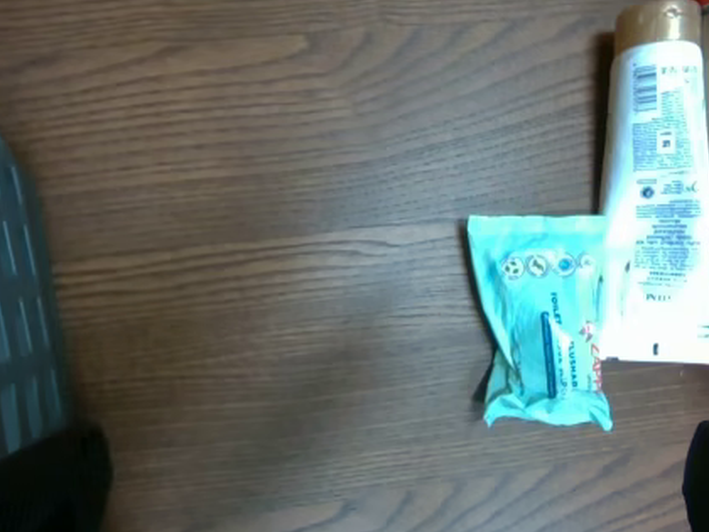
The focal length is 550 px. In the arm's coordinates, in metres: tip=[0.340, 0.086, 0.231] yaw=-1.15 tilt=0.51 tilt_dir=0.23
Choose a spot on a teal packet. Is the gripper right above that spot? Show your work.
Teal packet: at (539, 254)
Spot straight below the gripper: (345, 328)
Error right in the image ≈ 0.114 m
Error up in the image ≈ 0.046 m
Image right, in the arm's axes = (cos(yaw), sin(yaw)) = (cos(-1.15), sin(-1.15)) = (0.408, -0.913)
Image up, in the arm's axes = (-sin(yaw), cos(yaw)) = (0.913, 0.408)
Move = error right × image right + error up × image up = 0.114 × (0.408, -0.913) + 0.046 × (0.913, 0.408) = (0.089, -0.085) m
New position = tip + move = (0.340, 0.086) + (0.089, -0.085) = (0.429, 0.001) m
Distance to move = √(0.089² + (-0.085)²) = 0.123 m
Lined up (within 0.02 m)? 0.123 ≥ 0.02, so no
